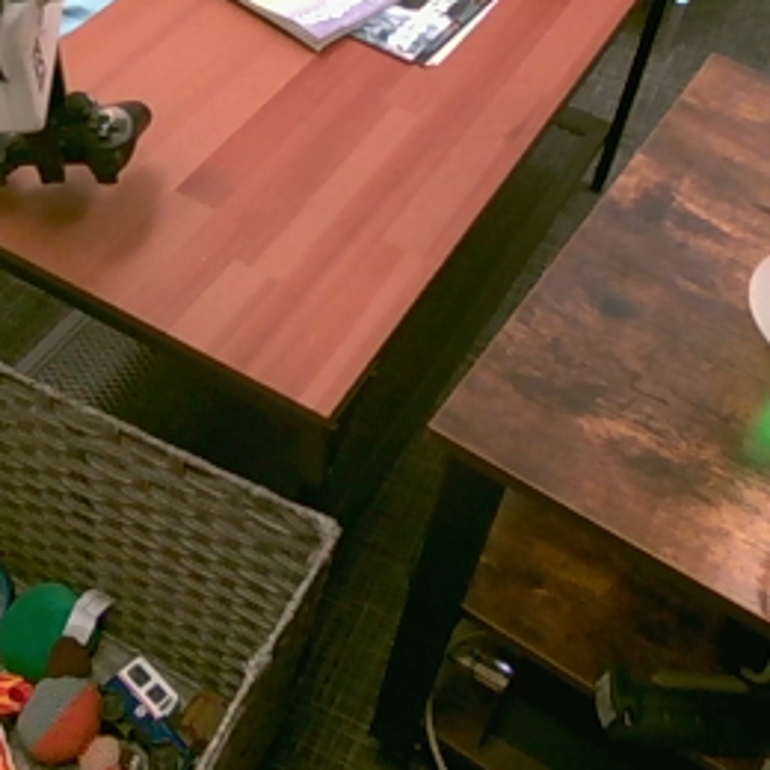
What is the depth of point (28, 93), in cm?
79.1
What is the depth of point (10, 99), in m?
0.792
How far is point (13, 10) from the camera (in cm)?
79.2
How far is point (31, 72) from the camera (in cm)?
78.9
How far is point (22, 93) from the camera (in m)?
0.790
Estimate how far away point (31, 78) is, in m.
0.790
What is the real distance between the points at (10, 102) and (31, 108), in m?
0.014
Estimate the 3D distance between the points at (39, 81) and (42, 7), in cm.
7.2
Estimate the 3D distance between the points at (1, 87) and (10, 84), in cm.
0.7
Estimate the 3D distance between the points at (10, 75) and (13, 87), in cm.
0.9
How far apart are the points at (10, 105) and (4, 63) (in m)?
0.032
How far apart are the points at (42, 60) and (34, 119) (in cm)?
5.1
